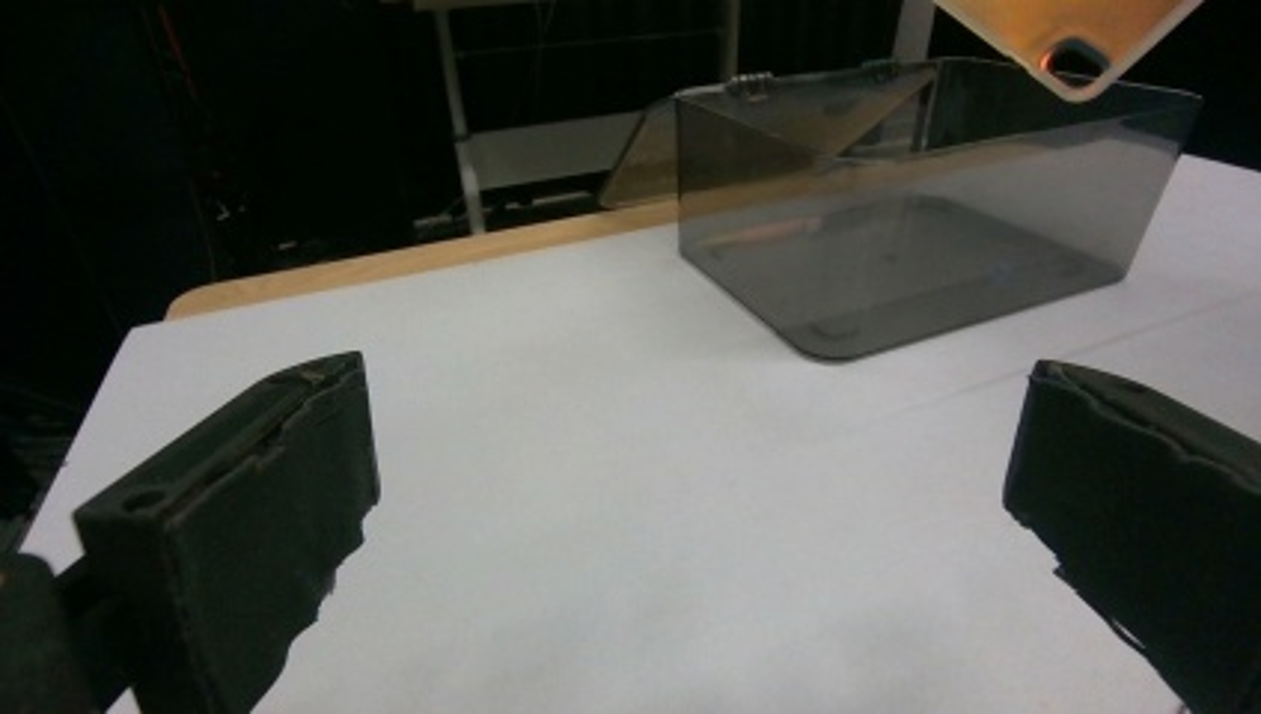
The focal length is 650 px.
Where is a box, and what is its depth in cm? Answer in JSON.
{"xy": [926, 224], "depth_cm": 28.4}
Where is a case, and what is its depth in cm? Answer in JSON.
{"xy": [1060, 34], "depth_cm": 32.0}
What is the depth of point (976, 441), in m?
0.262
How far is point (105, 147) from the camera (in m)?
1.047
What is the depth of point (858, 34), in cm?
220.7
